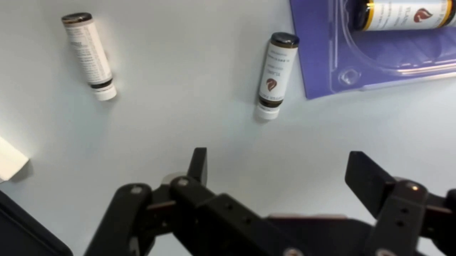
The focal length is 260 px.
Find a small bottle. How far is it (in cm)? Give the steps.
Position in the image: (78, 21)
Opposite edges: (79, 60), (104, 51)
Size in the image = √((104 - 79)² + (60 - 51)²) = 27 px
Actual size ≈ 2.3 cm
Depth = focal length × actual size / size in the image = 260 × 2.3 / 27 = 22.1 cm
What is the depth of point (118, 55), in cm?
25.4
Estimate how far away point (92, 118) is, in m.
0.304
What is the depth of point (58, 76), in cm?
27.4
